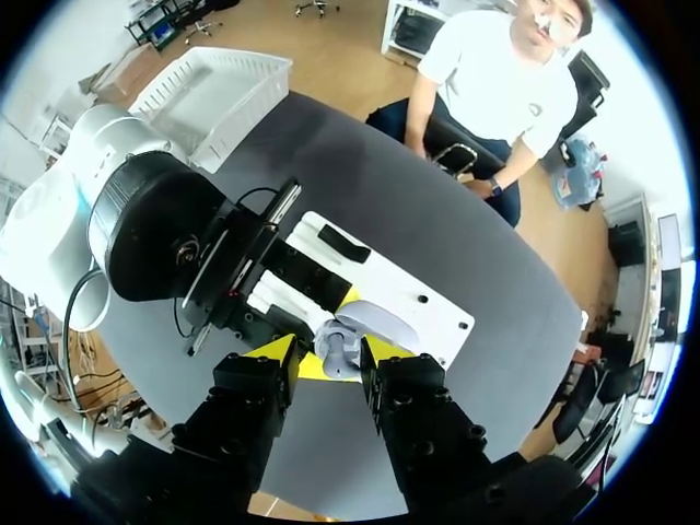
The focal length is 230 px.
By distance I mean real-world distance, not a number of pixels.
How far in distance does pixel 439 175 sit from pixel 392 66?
1.615 metres

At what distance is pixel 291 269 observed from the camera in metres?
0.131

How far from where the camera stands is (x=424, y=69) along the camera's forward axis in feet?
1.736

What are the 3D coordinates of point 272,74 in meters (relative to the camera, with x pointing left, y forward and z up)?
(0.103, 0.278, 0.289)

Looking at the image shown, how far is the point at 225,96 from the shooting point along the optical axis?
36.1cm

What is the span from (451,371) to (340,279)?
28.8 centimetres

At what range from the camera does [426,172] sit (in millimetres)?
337

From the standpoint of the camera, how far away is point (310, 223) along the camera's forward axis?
313mm

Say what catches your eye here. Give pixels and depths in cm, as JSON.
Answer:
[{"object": "earbud case", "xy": [348, 329], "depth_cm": 11.6}]

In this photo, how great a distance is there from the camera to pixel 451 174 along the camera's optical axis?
0.808m

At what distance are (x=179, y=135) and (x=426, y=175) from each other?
482 millimetres

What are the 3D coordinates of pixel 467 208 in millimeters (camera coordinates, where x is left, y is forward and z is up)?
(-212, 330, 76)

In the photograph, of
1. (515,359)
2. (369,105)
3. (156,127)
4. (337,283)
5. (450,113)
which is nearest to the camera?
(337,283)

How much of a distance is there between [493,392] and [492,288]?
19.2cm

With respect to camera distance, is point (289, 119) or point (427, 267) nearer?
point (427, 267)

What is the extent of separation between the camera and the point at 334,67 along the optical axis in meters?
1.256

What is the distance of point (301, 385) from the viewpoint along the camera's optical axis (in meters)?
0.287

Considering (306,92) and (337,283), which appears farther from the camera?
(306,92)
